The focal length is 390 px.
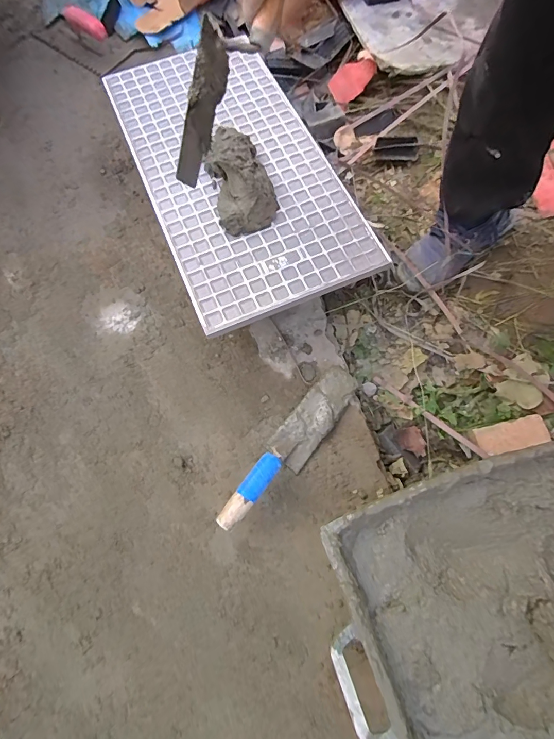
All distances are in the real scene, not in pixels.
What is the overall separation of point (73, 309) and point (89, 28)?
0.66 metres

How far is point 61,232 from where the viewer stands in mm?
779

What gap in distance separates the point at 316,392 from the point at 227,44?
461 mm

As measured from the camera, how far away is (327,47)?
0.93m

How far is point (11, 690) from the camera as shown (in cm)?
52.9

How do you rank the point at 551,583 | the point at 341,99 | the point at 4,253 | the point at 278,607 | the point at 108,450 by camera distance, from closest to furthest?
the point at 551,583, the point at 278,607, the point at 108,450, the point at 4,253, the point at 341,99

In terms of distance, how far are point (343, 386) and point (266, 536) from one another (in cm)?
25.8

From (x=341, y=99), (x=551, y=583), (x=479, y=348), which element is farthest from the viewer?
(x=341, y=99)

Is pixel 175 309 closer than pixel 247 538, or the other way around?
pixel 247 538

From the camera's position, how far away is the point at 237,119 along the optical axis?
69.2 cm

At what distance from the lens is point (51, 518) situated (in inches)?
23.72

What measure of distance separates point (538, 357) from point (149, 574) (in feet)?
2.37

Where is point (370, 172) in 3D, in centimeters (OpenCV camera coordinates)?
(20.7, -43.4, 85.3)

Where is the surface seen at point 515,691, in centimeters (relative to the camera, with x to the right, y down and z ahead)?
(27.5, 37.1, 44.5)

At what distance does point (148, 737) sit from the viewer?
0.50 meters

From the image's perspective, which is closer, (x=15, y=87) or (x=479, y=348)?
(x=479, y=348)

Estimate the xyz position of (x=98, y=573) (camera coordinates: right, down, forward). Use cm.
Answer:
(-26.3, 30.1, 56.8)

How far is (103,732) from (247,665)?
0.20 m

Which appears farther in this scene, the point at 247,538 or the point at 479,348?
the point at 479,348

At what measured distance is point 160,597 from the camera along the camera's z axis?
552 millimetres

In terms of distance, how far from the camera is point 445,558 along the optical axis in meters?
0.50

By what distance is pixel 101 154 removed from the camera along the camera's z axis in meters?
0.84

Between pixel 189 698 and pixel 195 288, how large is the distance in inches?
22.07
